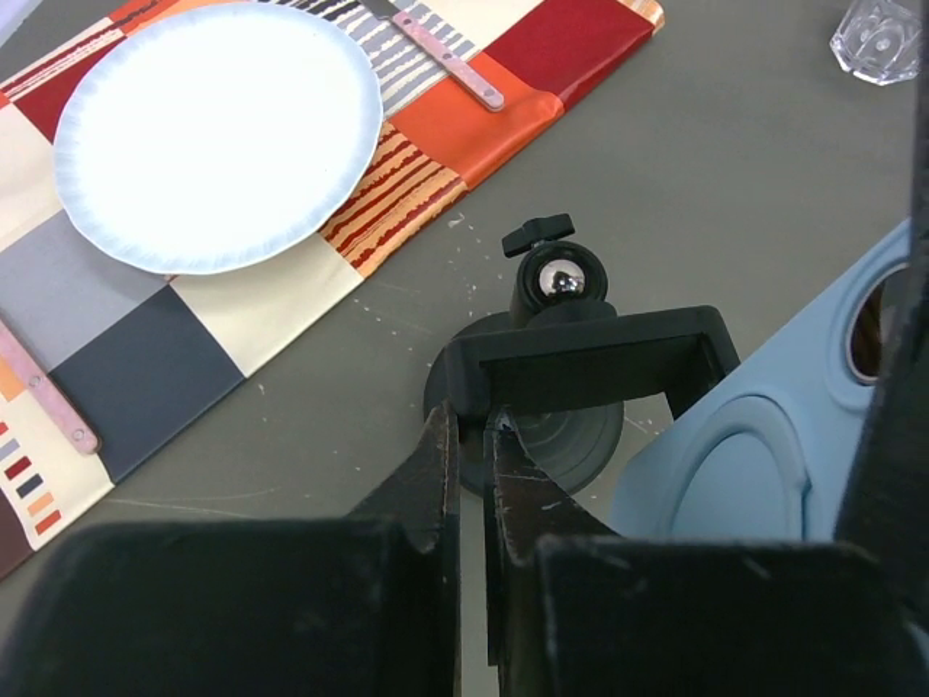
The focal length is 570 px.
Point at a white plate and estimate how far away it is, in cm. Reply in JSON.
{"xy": [224, 129], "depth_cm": 37.7}
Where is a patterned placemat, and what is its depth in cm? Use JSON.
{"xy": [142, 349], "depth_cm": 34.7}
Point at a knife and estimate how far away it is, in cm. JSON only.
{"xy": [488, 95], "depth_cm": 39.6}
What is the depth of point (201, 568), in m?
0.032
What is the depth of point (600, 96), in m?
0.403
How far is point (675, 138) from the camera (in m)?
0.390
